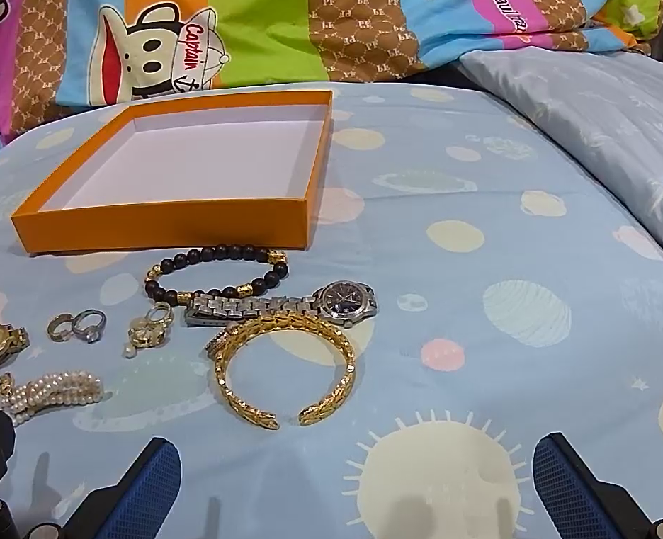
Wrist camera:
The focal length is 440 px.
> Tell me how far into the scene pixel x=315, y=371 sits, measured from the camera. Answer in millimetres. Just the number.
184
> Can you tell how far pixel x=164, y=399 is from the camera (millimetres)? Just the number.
172
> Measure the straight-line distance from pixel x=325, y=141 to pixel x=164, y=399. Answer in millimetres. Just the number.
219
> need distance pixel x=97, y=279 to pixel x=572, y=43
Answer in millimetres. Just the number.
799
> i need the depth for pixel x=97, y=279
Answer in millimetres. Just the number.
236
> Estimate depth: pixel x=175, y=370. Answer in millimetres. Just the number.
184
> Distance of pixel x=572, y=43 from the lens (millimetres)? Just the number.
625
